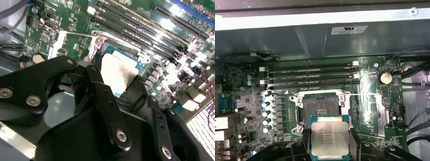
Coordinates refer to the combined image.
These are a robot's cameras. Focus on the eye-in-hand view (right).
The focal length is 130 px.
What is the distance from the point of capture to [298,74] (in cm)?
22.4

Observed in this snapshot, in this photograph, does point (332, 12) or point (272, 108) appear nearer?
point (332, 12)

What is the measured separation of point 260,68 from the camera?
8.13 inches

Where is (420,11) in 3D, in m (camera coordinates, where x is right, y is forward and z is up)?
(0.059, 0.079, 0.042)

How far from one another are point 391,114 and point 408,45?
115 mm

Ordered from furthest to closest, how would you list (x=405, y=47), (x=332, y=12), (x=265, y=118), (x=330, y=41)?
(x=265, y=118), (x=405, y=47), (x=330, y=41), (x=332, y=12)

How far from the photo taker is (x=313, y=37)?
130 mm

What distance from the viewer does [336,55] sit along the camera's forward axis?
0.726 ft

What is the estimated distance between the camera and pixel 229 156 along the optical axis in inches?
8.04

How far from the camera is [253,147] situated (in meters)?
0.22

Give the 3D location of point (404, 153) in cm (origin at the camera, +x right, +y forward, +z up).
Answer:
(6.2, 9.9, -5.4)

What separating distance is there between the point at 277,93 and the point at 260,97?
0.098 feet

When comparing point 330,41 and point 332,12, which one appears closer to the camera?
point 332,12

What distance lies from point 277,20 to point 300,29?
0.03m

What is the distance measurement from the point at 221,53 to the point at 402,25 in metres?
0.20

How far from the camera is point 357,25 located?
0.11 meters

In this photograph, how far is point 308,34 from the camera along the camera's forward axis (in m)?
0.12

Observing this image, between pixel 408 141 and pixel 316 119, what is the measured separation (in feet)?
0.62

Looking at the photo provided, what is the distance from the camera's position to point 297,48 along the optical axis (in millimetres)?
163

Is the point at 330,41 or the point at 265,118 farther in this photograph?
the point at 265,118

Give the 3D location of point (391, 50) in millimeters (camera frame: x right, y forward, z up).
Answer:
(109, 206, 49)

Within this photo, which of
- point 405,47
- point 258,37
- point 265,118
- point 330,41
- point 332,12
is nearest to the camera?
point 332,12
